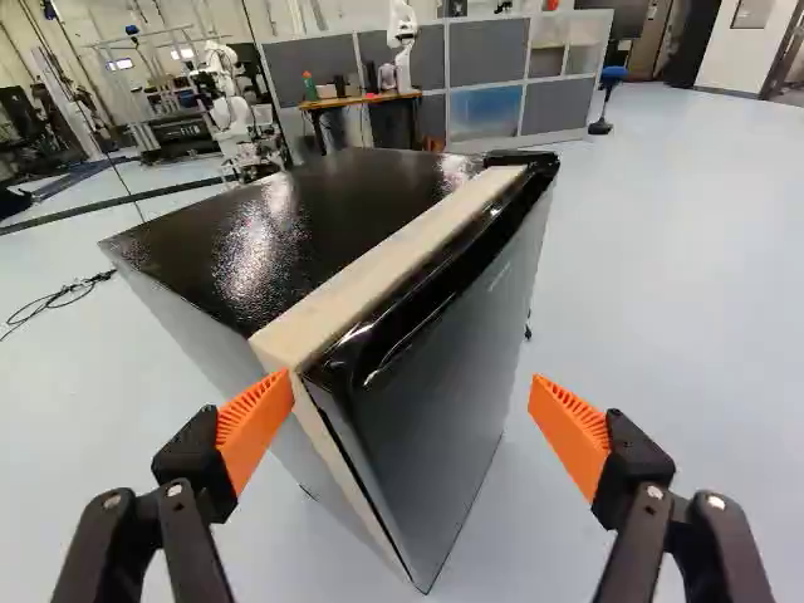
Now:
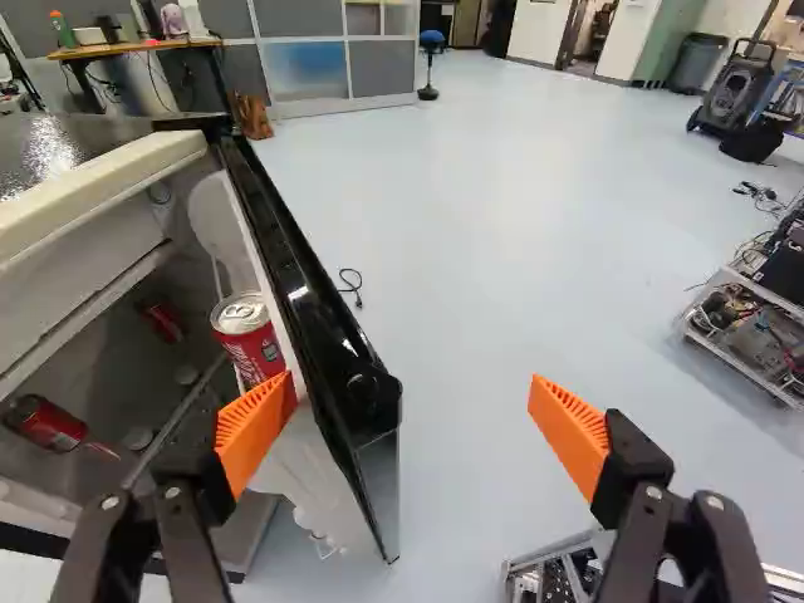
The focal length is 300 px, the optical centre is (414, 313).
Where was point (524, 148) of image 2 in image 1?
[726, 186]
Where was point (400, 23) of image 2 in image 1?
[580, 62]
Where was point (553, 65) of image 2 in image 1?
[756, 95]
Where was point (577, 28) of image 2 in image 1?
[792, 54]
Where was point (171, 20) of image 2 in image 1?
[384, 77]
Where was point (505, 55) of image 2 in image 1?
[692, 86]
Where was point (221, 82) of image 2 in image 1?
[413, 126]
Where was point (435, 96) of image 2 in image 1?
[607, 130]
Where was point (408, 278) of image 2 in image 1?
[583, 317]
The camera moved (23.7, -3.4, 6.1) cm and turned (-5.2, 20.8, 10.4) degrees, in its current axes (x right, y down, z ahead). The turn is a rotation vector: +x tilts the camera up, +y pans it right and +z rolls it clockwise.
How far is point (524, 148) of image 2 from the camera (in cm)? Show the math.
In image 1: (726, 186)
Lens distortion: too large to triangulate
Depth ≈ 275.4 cm
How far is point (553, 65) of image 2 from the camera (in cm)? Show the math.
In image 1: (756, 95)
Lens distortion: too large to triangulate
Depth ≈ 577.3 cm
